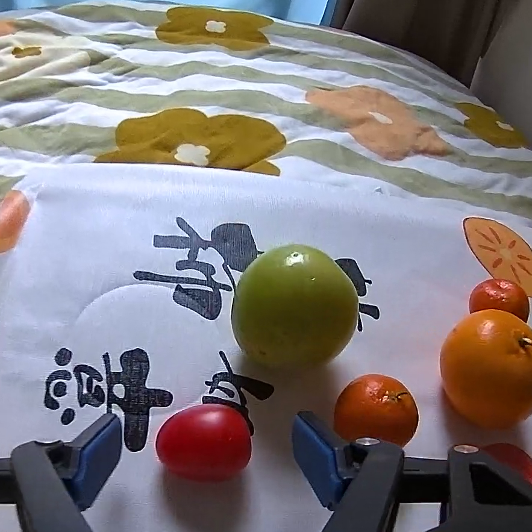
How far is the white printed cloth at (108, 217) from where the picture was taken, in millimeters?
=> Somewhere near 248 millimeters.
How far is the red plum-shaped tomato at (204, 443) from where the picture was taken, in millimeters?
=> Somewhere near 159 millimeters.
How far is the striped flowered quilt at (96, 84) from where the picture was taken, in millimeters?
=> Somewhere near 716 millimeters.
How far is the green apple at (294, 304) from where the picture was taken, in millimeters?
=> Somewhere near 175 millimeters.
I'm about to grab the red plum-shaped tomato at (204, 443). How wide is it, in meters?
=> Looks like 0.037 meters.
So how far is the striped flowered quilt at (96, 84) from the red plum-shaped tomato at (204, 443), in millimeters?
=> Estimated: 757 millimeters.
